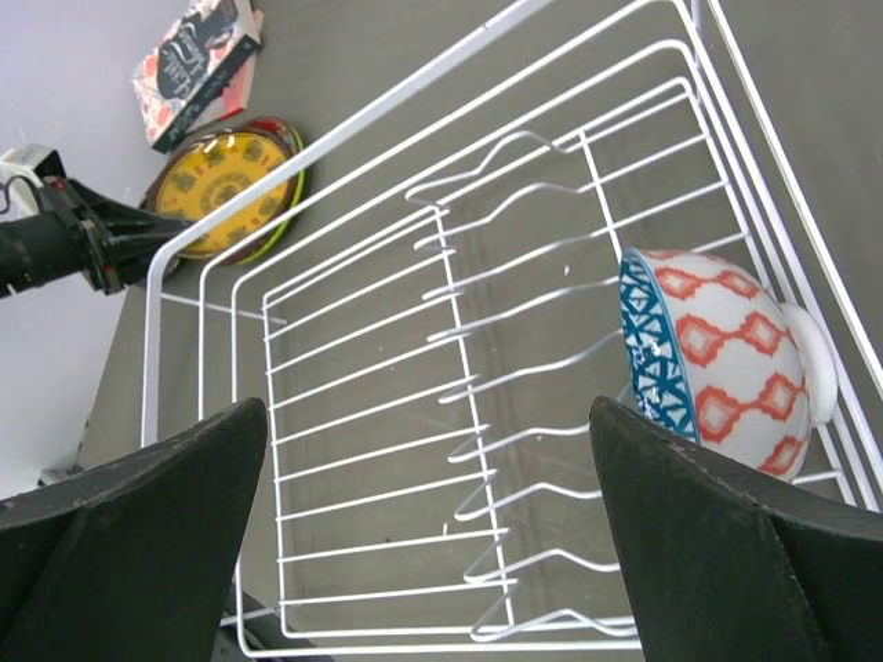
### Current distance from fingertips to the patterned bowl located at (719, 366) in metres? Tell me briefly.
Around 0.094 m to the patterned bowl located at (719, 366).

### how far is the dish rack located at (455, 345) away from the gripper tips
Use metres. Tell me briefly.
About 0.232 m from the dish rack located at (455, 345).

